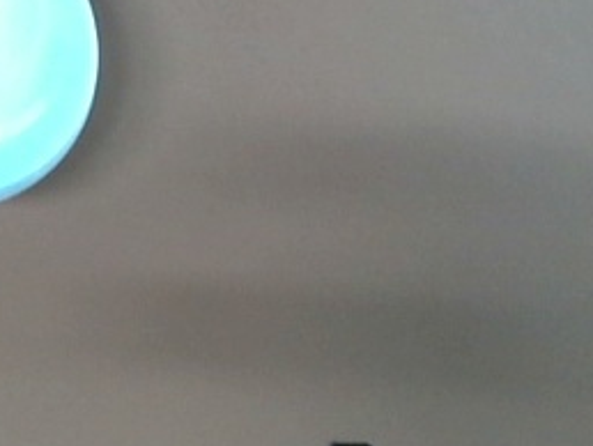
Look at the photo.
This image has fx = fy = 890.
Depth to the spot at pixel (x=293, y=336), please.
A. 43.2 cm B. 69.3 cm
A

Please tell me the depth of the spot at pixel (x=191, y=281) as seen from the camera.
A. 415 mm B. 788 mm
A

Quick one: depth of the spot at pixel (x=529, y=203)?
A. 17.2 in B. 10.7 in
A

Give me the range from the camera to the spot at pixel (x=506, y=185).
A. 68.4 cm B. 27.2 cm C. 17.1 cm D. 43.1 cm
D

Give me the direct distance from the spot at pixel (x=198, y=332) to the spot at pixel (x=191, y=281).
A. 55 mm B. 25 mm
B

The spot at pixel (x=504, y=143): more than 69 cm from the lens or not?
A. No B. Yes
A

